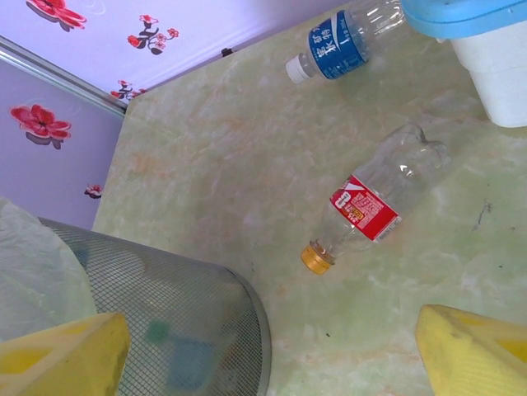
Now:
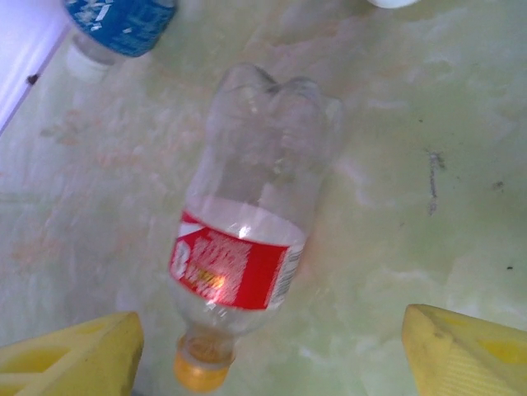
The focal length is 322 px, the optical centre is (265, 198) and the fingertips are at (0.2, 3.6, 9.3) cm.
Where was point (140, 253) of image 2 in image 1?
[277, 194]
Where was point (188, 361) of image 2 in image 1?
[314, 252]
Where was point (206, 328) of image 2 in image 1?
[333, 240]
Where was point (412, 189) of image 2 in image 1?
[468, 216]
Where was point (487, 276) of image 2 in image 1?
[488, 267]
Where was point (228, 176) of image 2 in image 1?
[385, 172]
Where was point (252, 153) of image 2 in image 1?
[400, 167]
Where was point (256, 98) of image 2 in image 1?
[415, 143]
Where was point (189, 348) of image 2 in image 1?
[317, 247]
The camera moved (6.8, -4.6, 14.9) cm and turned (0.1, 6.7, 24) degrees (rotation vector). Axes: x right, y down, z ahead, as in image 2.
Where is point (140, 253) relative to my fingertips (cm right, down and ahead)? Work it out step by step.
Same point in image 1: (277, 194)
Lens distortion: small
With the camera's turn undone = (277, 194) rotated by (-0.1, -6.7, -24) degrees = (238, 198)
Shift in x = 238 - 140 = 98 px
Pixels from centre = 238 - 265 = -27 px
Depth = (focal length * move right - pixels from centre * move ahead) / shift = (322 * 6.8 - (-27) * 14.9) / 98 = (2189.6 - (-402.3)) / 98 = 2591.9 / 98 = 26.4 cm
Right of the camera ~ -10.4 cm
Down from the camera ~ 4.5 cm
From the fingertips = (right, down, depth) - fingertips = (-10.4, 4.5, 26.4) - (0.2, 3.6, 9.3) = (-10.6, 0.9, 17.1) cm
If I closed now, would that point be between the fingertips? no
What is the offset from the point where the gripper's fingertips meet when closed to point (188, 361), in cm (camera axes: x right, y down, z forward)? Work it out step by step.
Same point in image 1: (314, 252)
Lens distortion: small
With the camera's turn undone = (314, 252) rotated by (-0.1, -6.7, -24) degrees = (295, 235)
Shift in y = 235 - 361 = -126 px
Pixels from centre = 235 - 198 = 37 px
Depth = (focal length * move down - pixels from centre * move ahead) / shift = (322 * (-4.6) - 37 * 14.9) / (-126) = (-1481.2 - 551.3) / (-126) = -2032.5 / (-126) = 16.1 cm
Right of the camera = (x - centre x) * depth / focal length = (188 - 265) * 16.1 / 322 = -3.9 cm
Down from the camera = (y - centre y) * depth / focal length = (361 - 198) * 16.1 / 322 = 8.2 cm
From the fingertips = (right, down, depth) - fingertips = (-3.9, 8.2, 16.1) - (0.2, 3.6, 9.3) = (-4.1, 4.6, 6.8) cm
If I closed now, would that point be between the fingertips? no
